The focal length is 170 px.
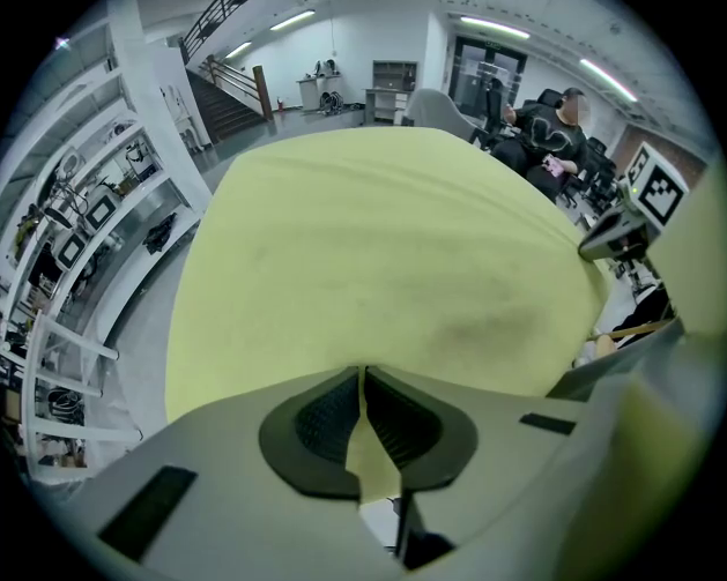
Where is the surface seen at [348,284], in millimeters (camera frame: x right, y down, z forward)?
(-12, -5, 140)

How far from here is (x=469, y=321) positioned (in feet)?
0.44

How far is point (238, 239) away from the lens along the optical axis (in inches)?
6.88

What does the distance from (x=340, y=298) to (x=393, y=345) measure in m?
0.06

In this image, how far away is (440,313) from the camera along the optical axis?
13.5 centimetres

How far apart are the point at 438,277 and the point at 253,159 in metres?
0.44

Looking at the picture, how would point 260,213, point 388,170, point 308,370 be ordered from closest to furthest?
point 308,370 → point 260,213 → point 388,170

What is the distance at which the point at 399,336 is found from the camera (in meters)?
0.13

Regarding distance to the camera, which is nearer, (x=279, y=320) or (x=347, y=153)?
(x=279, y=320)

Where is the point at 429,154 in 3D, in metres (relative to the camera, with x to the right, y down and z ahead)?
(0.134, -0.276, 0.283)

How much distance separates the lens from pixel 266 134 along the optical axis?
1760 millimetres

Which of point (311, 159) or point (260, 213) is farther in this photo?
point (311, 159)

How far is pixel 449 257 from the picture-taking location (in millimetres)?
151

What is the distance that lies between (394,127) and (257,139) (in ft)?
8.65

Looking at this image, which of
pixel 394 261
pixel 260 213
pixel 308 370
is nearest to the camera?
pixel 308 370

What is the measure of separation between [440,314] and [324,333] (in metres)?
0.09

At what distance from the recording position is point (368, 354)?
0.12 m

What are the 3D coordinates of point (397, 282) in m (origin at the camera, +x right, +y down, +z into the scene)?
(0.028, -0.007, 0.142)

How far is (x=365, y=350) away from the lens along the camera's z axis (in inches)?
4.93

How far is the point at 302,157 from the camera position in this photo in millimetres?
273

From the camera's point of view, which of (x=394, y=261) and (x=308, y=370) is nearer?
(x=308, y=370)

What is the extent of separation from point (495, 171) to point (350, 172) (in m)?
0.31

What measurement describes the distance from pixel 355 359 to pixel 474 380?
97 millimetres
